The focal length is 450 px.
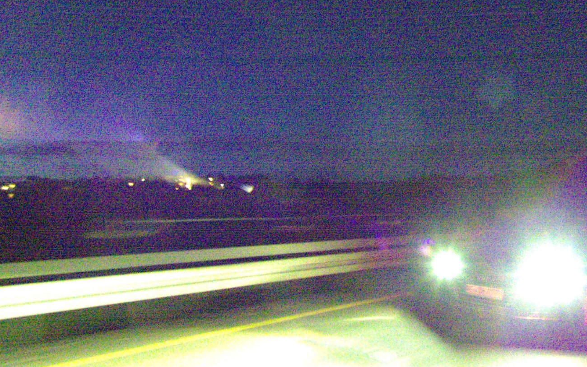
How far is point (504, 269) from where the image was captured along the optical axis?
5.47 metres

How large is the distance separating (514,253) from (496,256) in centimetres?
26

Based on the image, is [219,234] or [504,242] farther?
[219,234]

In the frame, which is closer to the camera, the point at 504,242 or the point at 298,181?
the point at 504,242

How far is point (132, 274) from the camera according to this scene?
23.1ft

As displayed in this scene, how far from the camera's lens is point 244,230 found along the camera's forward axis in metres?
18.1

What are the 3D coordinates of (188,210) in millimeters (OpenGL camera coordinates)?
(-8503, -2077, -36338)

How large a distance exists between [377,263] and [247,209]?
1106 centimetres

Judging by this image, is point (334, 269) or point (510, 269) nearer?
point (510, 269)

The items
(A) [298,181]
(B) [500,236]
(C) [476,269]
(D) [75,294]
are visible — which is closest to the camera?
(C) [476,269]

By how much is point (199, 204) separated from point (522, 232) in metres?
31.7

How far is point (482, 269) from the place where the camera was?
5.86 m

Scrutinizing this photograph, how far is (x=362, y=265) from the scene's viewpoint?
25.1 feet

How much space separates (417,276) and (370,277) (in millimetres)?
1379

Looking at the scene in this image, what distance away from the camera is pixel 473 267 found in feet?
19.4

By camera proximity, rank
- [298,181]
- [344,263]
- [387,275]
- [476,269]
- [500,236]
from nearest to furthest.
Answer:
[476,269]
[500,236]
[344,263]
[387,275]
[298,181]

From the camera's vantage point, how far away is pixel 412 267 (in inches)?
396

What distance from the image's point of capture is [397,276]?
11.1 meters

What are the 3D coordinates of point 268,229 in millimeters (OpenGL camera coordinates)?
(-1041, -1845, -18621)

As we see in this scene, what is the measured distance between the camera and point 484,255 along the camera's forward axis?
230 inches

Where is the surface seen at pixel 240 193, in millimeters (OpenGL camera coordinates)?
(-2093, -411, -17824)

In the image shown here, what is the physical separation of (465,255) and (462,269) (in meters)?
0.26

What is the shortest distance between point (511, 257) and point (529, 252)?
0.28 meters
